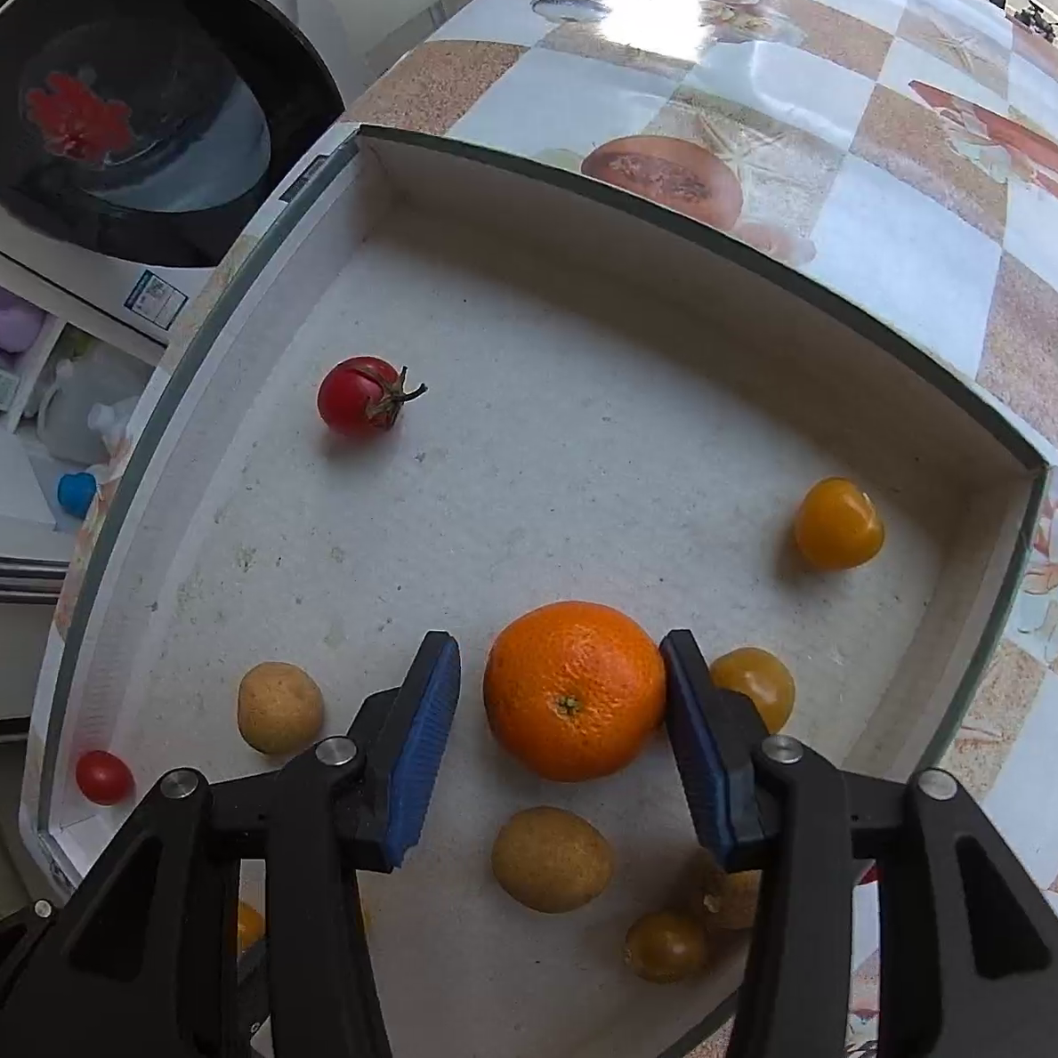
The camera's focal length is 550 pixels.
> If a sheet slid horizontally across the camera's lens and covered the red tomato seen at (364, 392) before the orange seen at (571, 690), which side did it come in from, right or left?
left
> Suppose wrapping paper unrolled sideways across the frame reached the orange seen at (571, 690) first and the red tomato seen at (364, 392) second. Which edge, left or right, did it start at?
right
